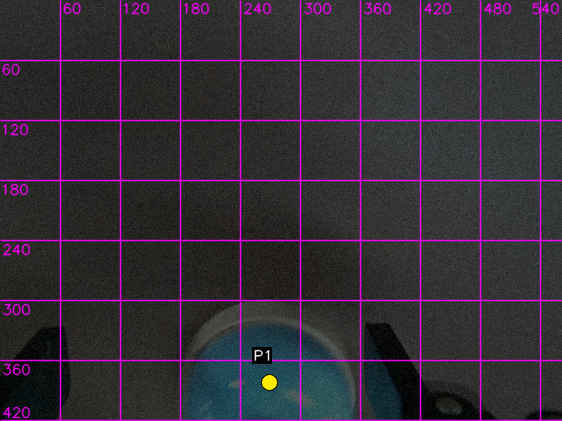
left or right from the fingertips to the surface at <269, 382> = right
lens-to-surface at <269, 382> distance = 15.4 cm
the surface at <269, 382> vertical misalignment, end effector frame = down 1.1 cm
